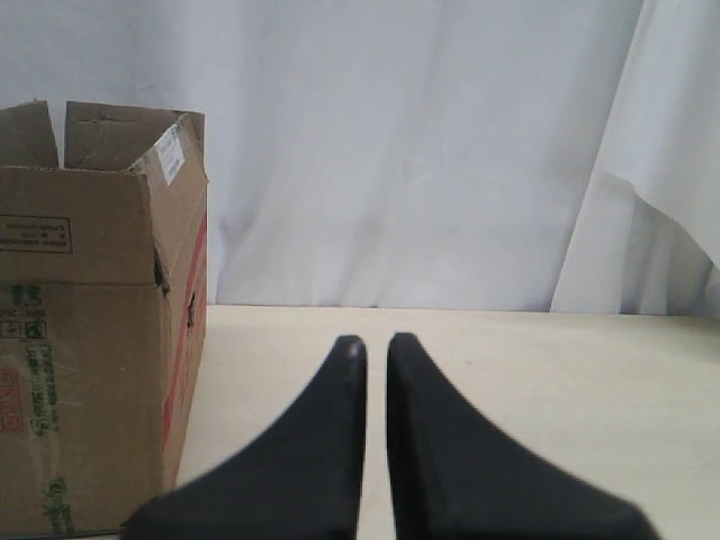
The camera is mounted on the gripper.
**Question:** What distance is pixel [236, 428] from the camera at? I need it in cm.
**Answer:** 46.8

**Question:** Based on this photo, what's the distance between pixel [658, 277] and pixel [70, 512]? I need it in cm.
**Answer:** 69.8

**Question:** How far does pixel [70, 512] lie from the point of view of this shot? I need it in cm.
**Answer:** 34.5

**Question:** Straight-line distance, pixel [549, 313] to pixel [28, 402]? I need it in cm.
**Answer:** 59.9

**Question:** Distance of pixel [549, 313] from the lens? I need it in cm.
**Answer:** 72.7

